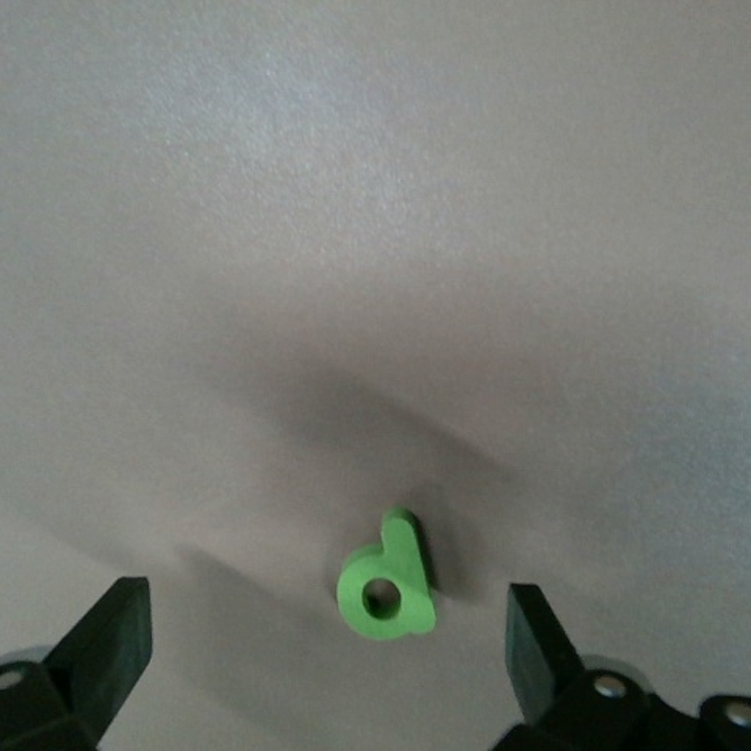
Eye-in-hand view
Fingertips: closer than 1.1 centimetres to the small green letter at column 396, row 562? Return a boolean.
false

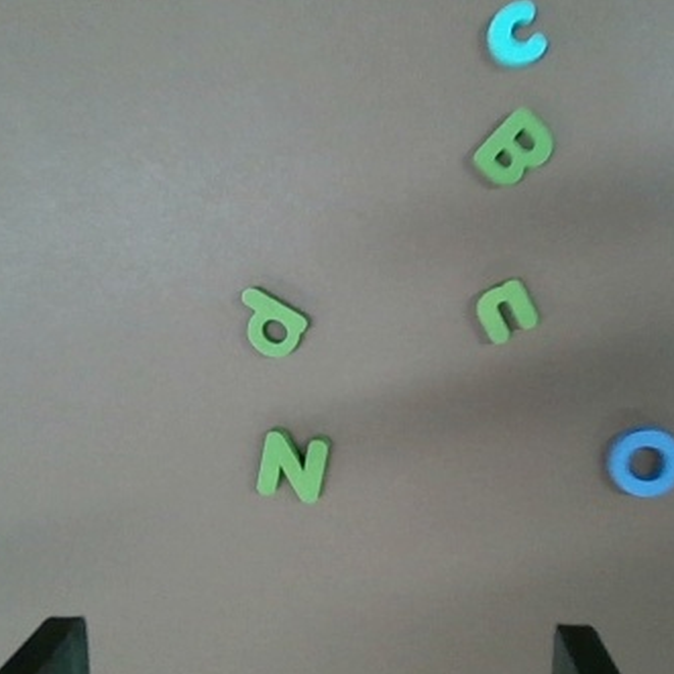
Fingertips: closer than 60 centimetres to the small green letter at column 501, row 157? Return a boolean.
true

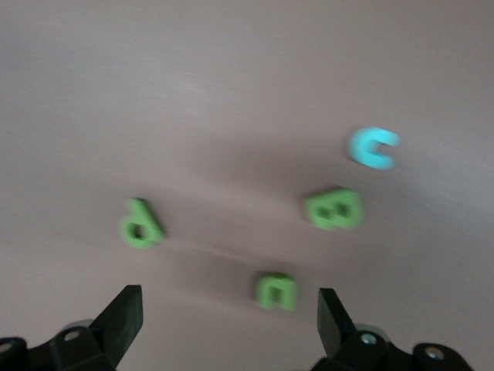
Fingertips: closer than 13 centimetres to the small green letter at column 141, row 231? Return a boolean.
true

